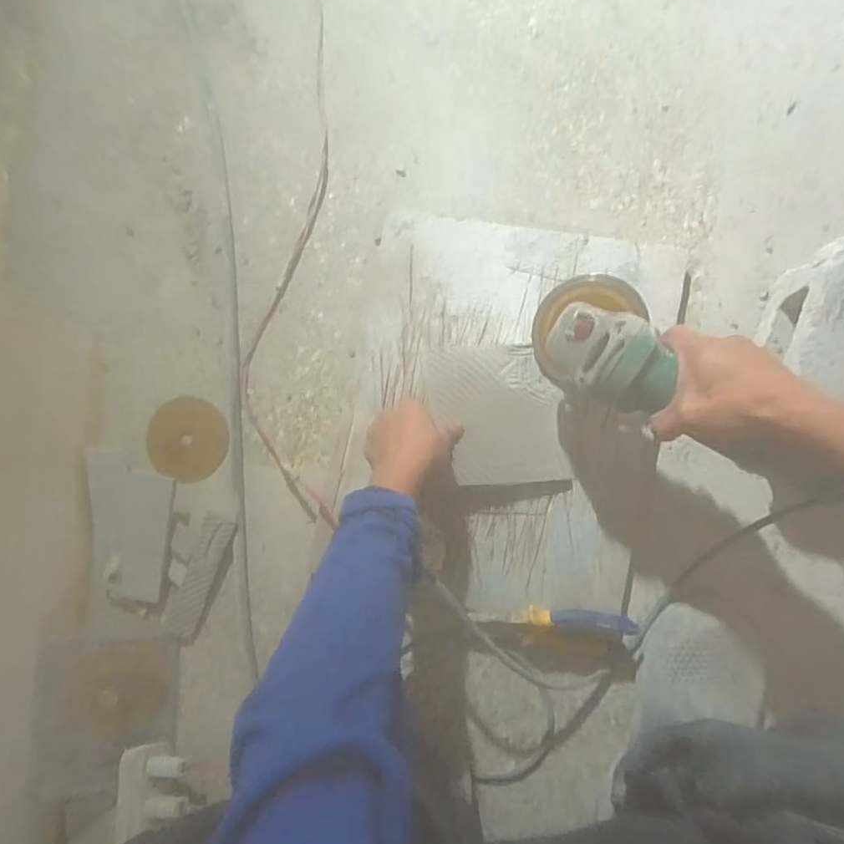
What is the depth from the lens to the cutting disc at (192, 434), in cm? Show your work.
Edges: (187, 395), (187, 484)
True size parallel to the image plane ≈ 10.8 cm
Apparent size = 484 - 395 = 89 px
Focal length ≈ 520 px
Depth = focal length × true size / apparent size = 520 × 10.8 / 89 = 63.1 cm
